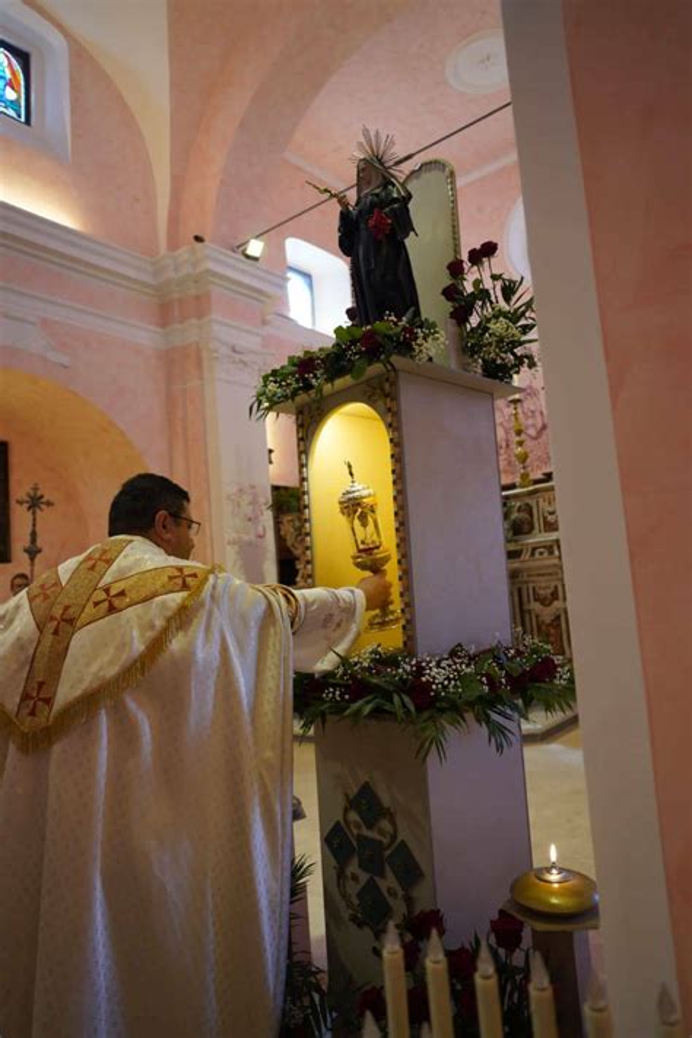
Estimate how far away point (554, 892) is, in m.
2.037
